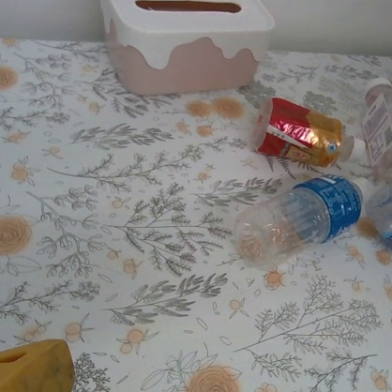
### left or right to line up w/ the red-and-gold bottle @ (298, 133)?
Confirmed: right.

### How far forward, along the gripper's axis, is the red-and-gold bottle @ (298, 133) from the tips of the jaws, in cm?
About 34.2 centimeters.

